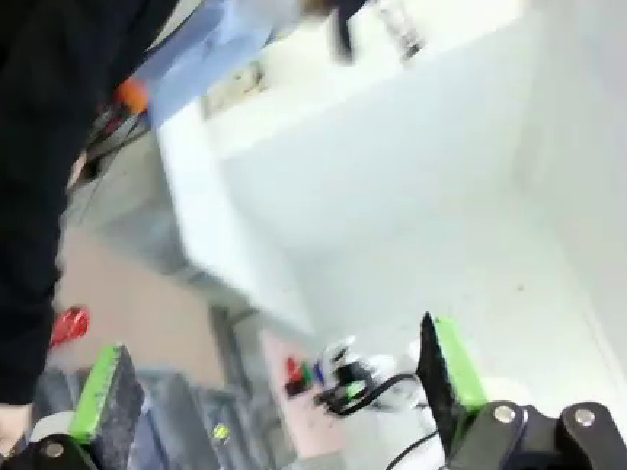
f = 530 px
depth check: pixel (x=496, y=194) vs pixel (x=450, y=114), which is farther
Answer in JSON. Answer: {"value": "pixel (x=496, y=194)"}
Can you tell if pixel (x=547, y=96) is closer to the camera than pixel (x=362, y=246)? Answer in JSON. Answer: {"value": true}
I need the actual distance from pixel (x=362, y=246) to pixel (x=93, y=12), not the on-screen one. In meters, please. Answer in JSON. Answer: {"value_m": 3.49}
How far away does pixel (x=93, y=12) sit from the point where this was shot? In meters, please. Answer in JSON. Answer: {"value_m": 0.52}
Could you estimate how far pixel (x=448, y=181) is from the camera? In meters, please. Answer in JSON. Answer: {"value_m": 3.59}
